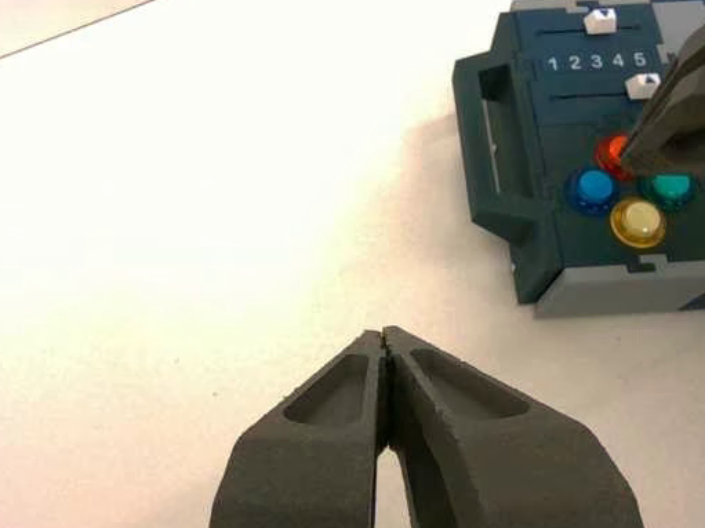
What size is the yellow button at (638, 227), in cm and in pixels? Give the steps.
True span ~ 2.9 cm
Edges: (638, 199), (638, 247)
Apparent span = 247 - 199 = 48 px
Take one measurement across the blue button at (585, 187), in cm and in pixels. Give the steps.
True span ~ 2.9 cm
Edges: (569, 179), (613, 201)
Apparent span = sqrt((613 - 569)**2 + (201 - 179)**2) = 49 px
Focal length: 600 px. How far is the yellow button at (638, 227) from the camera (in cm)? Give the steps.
Depth = focal length * true span / apparent span = 600 * 2.9 / 48 = 36.2 cm
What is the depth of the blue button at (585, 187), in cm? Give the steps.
Depth = focal length * true span / apparent span = 600 * 2.9 / 49 = 35.5 cm
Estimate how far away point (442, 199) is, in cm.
47.3
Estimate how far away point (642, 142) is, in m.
0.298
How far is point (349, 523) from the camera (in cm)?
6.9
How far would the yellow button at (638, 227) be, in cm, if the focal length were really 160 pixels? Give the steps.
Depth = focal length * true span / apparent span = 160 * 2.9 / 48 = 9.7 cm
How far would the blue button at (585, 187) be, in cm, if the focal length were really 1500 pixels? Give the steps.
Depth = focal length * true span / apparent span = 1500 * 2.9 / 49 = 88.8 cm
